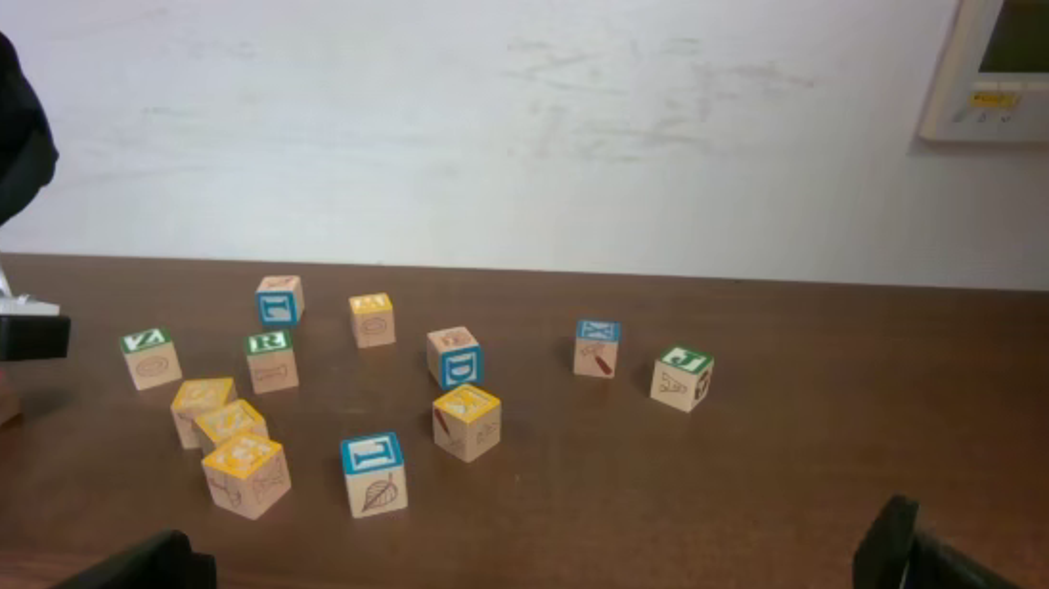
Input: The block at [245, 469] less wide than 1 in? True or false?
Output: false
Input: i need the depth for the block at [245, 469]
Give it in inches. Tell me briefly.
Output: It's 12.6 in away.
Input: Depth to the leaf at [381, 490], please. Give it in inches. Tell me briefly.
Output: 13.0 in from the camera.
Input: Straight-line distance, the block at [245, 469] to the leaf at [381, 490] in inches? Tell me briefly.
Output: Just about 2.8 in.
